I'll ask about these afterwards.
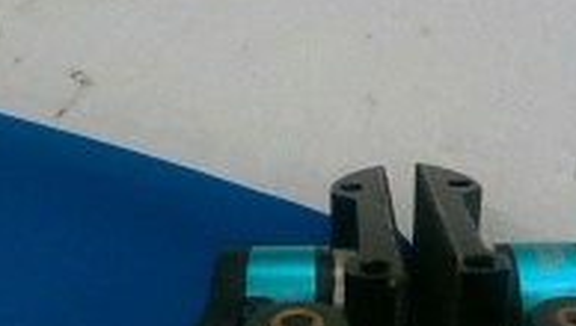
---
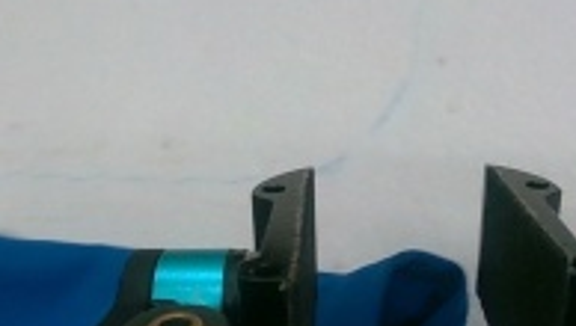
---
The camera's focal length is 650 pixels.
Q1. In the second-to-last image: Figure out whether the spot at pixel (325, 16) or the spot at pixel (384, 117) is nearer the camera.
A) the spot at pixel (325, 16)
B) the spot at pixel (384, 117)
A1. B)

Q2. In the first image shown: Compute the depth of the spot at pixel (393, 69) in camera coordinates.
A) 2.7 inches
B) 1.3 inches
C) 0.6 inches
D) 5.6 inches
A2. D)

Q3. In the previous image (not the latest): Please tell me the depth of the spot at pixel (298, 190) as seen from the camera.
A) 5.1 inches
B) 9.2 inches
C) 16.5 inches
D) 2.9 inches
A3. A)

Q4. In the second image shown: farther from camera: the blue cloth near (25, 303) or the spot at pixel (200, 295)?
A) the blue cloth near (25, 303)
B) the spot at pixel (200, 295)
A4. A)

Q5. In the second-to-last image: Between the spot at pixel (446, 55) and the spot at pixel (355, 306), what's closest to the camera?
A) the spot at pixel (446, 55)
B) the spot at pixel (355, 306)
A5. B)

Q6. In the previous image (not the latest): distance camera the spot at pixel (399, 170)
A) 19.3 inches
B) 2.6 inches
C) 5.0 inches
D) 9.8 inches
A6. C)

